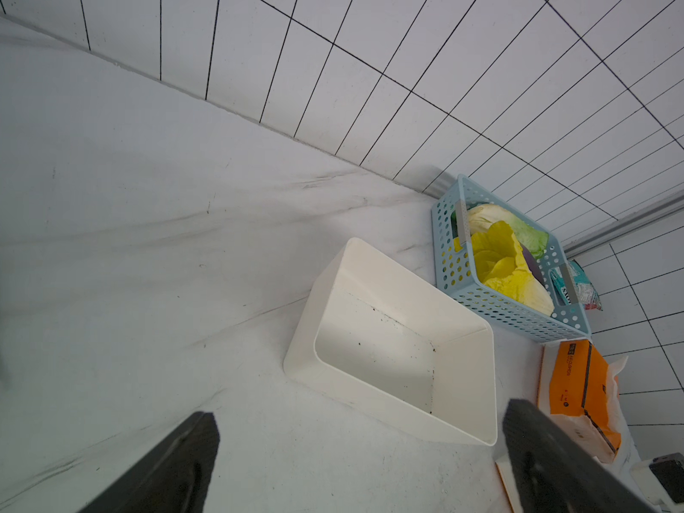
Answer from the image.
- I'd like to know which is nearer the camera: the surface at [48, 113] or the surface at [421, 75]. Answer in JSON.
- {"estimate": "surface at [48, 113]"}
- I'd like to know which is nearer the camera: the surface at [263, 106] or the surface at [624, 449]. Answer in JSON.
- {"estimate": "surface at [263, 106]"}
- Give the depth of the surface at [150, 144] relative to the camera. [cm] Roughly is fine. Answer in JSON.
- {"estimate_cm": 34}
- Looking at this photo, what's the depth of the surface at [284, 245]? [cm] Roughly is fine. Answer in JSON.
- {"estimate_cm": 37}
